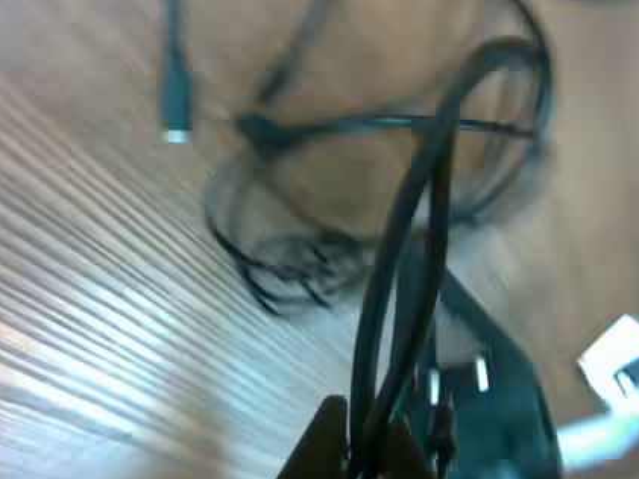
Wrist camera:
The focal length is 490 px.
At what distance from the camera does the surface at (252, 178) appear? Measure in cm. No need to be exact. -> 24 cm.
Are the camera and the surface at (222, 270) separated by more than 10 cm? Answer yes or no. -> Yes
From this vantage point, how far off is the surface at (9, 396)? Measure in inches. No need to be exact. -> About 11 in.
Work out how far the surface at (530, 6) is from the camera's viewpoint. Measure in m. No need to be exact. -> I'd say 0.23 m.
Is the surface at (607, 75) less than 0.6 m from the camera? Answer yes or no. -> Yes
